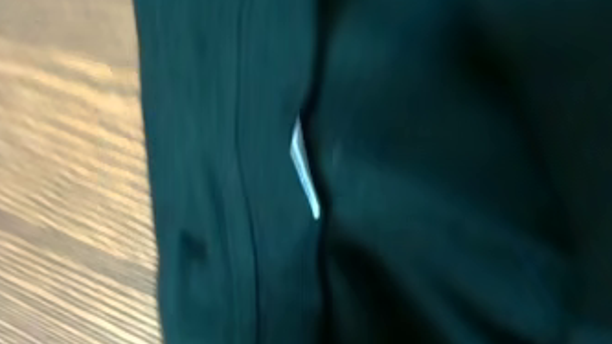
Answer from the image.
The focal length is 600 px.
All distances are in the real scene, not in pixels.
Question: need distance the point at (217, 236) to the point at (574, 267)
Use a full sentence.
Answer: The distance from the point at (217, 236) to the point at (574, 267) is 4.6 in.

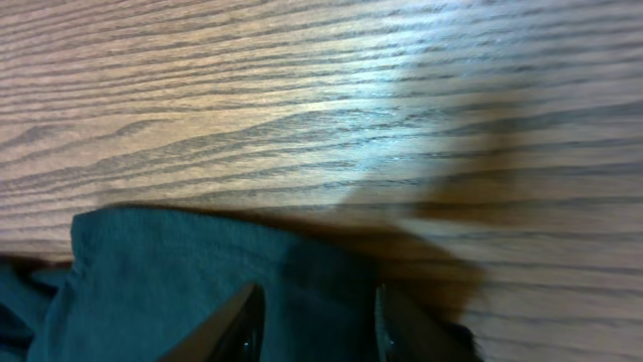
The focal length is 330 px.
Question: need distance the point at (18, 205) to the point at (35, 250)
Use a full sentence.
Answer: The distance from the point at (18, 205) to the point at (35, 250) is 1.2 in.

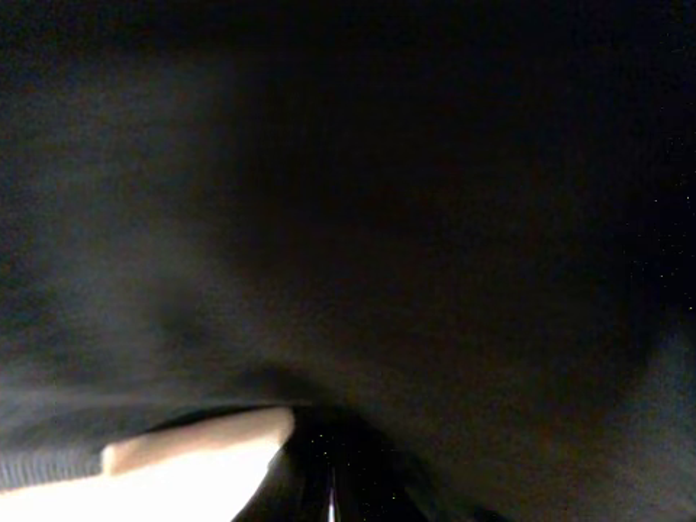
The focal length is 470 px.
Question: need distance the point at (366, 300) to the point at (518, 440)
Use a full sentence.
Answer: The distance from the point at (366, 300) to the point at (518, 440) is 2.1 in.

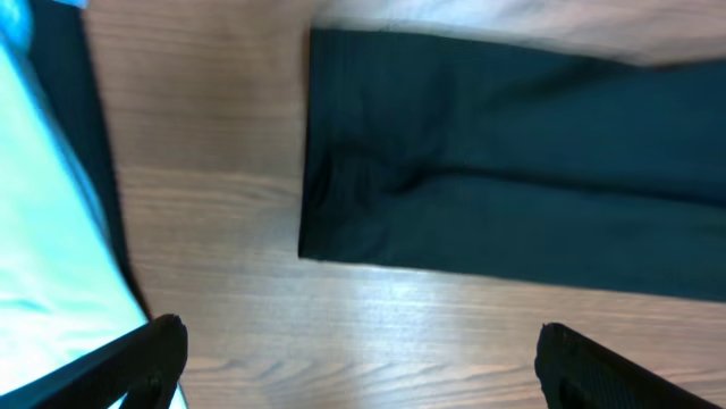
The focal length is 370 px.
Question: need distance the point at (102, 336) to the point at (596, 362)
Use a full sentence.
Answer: The distance from the point at (102, 336) to the point at (596, 362) is 12.7 in.

